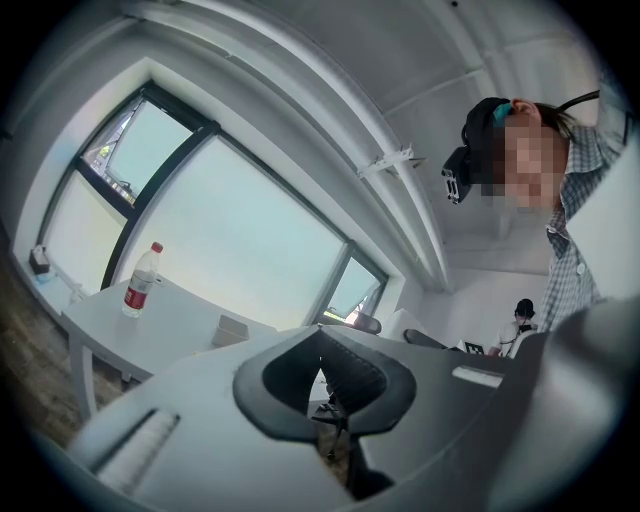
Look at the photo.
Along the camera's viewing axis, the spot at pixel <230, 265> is 1040 mm out.
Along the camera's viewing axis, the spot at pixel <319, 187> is 1060 mm out.
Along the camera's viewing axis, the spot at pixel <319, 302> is 1420 mm out.
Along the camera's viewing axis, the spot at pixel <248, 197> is 1097 mm out.
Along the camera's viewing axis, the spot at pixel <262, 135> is 791 mm out.
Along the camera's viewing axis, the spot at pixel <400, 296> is 1785 mm out.
